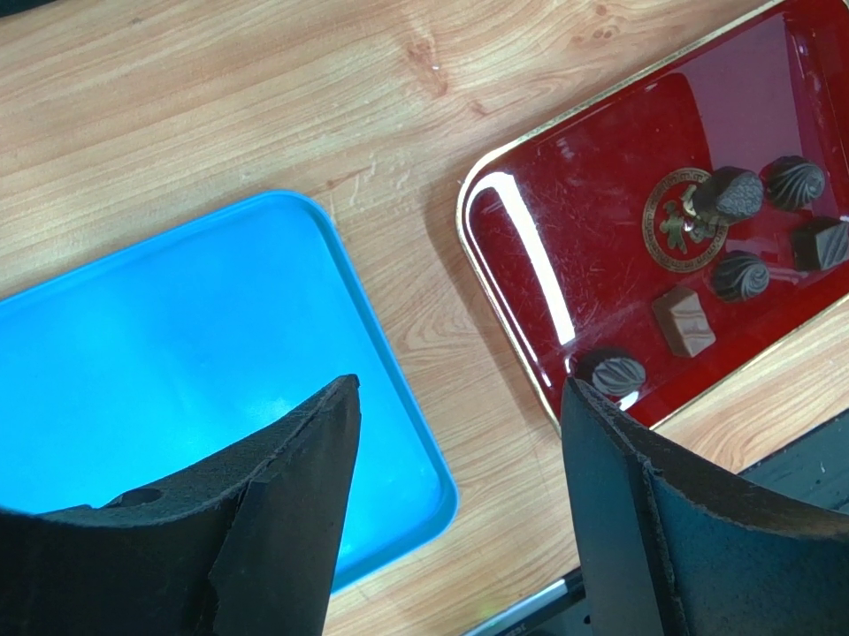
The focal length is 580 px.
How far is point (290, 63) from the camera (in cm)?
23.9
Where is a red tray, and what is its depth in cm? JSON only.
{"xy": [755, 98], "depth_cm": 30.5}
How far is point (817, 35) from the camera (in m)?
0.30
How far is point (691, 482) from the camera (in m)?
0.08
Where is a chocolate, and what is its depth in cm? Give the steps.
Pixel: (684, 325)
Endpoints: (670, 291), (697, 354)
Span in the image = √((697 − 670)² + (354 − 291)²) = 69 px
Actual span ≈ 3.7 cm
Distance = focal length × actual span ÷ span in the image = 580 × 3.7 ÷ 69 = 31.1 cm
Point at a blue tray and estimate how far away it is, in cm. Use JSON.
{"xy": [75, 391], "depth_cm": 23.8}
